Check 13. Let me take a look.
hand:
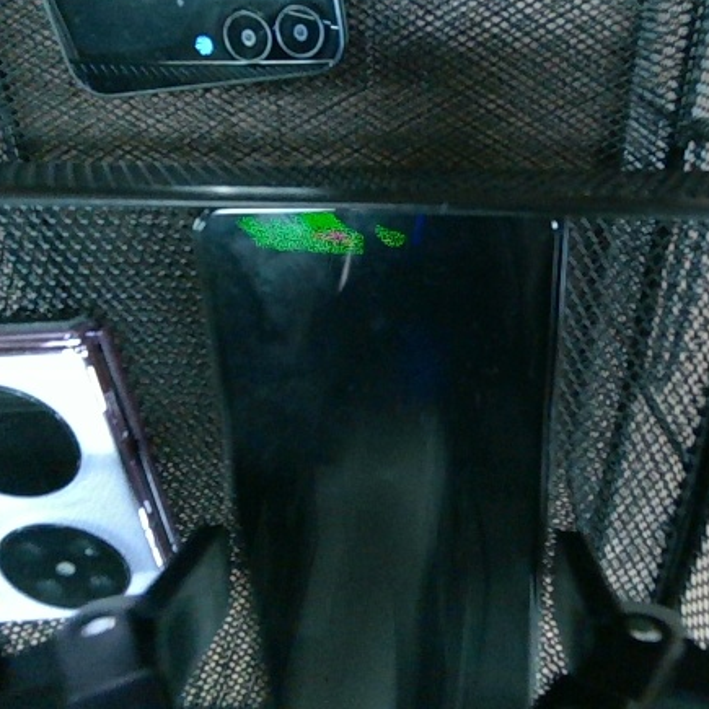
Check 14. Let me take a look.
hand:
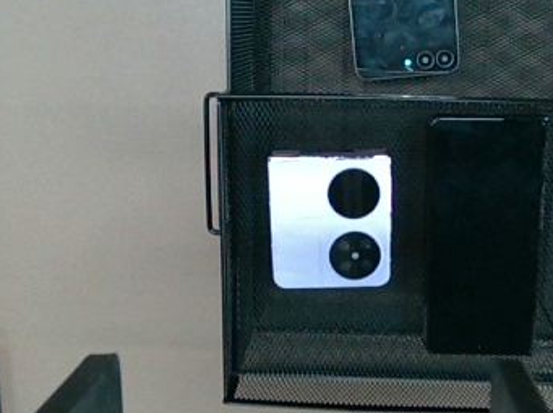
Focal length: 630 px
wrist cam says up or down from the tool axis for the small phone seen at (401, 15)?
up
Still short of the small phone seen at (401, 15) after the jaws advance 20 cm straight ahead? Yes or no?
yes
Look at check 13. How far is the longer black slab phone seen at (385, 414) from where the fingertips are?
around 4.0 cm
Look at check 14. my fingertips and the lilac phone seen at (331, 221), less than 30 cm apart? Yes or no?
yes
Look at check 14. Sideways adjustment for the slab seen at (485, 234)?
right 9.8 cm
